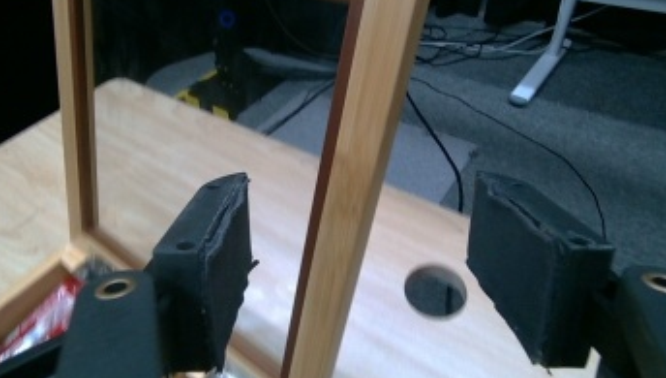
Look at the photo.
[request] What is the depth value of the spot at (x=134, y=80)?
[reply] 24.0 cm.
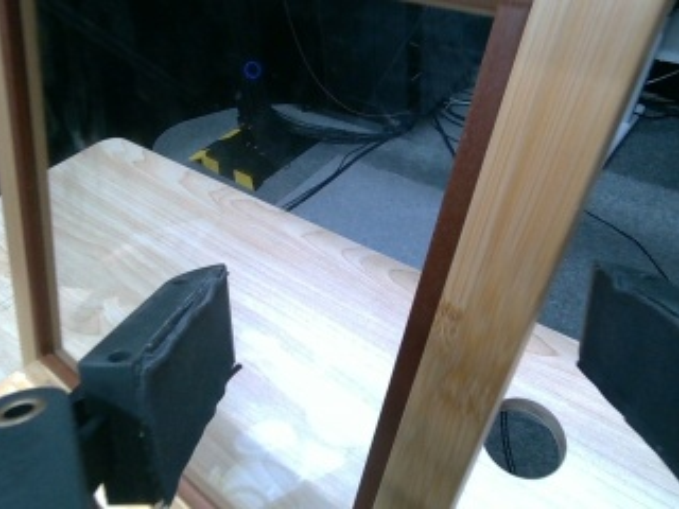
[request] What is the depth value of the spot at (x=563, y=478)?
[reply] 25.6 cm.
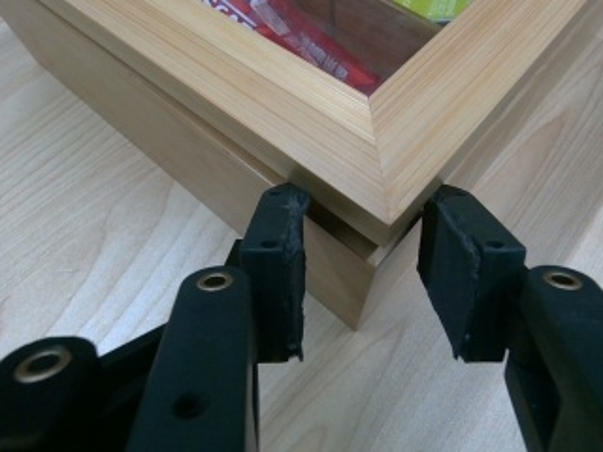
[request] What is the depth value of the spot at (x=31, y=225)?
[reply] 19.3 cm.
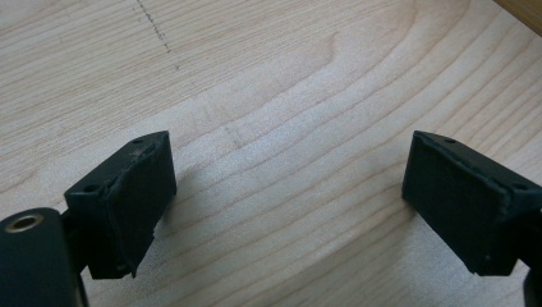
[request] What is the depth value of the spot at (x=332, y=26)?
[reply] 13.3 cm.
